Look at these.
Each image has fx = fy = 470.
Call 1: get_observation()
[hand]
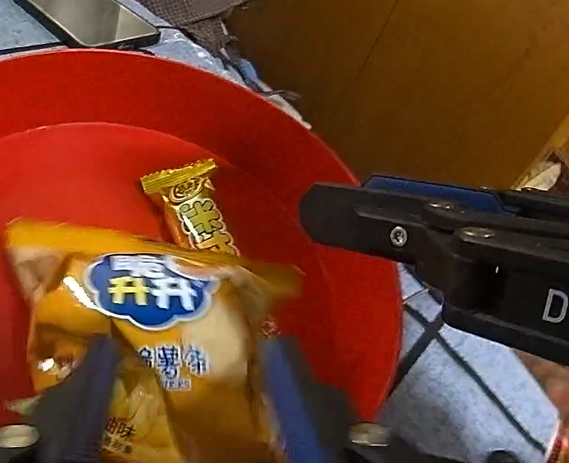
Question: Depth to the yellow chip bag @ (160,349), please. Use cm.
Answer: ~11.8 cm

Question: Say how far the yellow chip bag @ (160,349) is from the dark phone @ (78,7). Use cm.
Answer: ~32.8 cm

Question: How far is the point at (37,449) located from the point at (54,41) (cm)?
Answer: ~31.6 cm

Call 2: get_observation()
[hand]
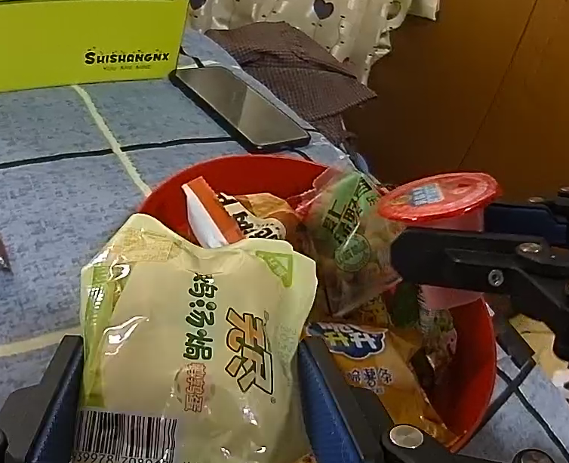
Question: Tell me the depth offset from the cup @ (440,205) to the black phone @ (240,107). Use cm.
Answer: ~29.8 cm

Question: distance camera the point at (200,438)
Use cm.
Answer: ~9.2 cm

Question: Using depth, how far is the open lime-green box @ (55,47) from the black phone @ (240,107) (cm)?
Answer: ~19.3 cm

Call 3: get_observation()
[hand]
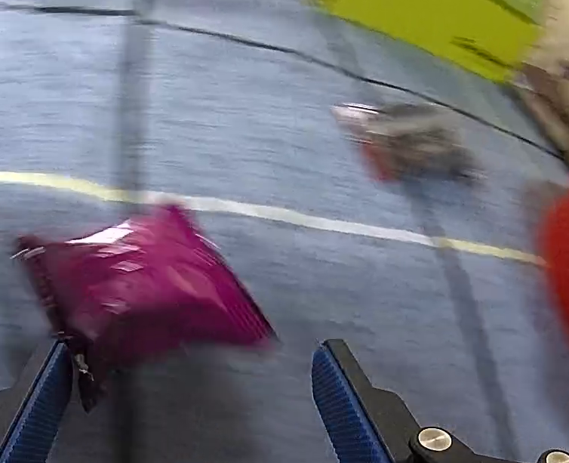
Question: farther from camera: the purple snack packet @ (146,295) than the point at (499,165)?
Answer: no

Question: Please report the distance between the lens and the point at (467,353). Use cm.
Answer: ~20.1 cm

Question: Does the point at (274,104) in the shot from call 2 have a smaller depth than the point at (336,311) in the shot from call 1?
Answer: no

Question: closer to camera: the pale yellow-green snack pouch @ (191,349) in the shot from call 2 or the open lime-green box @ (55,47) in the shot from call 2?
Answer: the pale yellow-green snack pouch

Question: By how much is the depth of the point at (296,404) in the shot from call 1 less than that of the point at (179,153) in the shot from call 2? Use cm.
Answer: 28.1 cm

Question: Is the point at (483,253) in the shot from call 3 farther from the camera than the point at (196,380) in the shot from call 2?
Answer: yes

